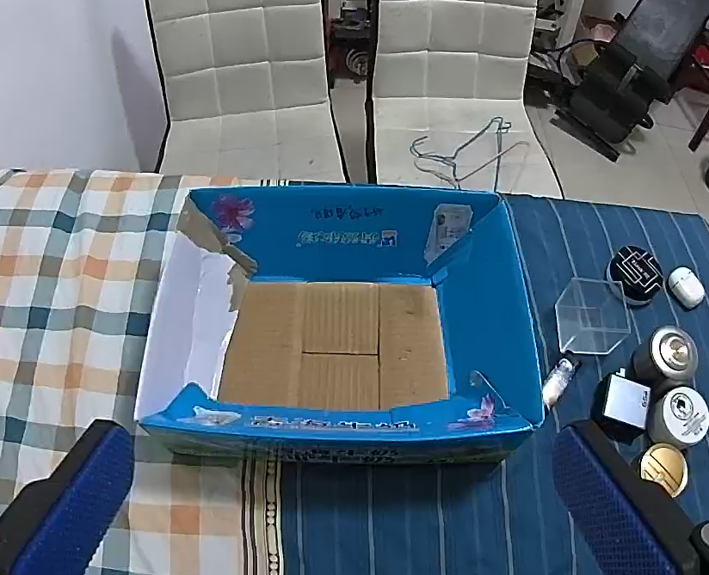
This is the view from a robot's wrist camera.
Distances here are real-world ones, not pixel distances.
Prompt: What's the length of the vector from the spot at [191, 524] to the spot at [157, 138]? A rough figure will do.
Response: 131 cm

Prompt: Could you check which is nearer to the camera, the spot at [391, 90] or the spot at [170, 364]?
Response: the spot at [170, 364]

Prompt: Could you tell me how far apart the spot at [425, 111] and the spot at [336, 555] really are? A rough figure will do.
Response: 104 cm

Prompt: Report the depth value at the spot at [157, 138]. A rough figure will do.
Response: 148 cm

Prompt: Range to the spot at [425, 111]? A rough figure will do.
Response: 122 cm

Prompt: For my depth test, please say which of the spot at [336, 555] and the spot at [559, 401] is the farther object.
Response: the spot at [559, 401]

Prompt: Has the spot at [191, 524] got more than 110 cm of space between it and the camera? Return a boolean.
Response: false

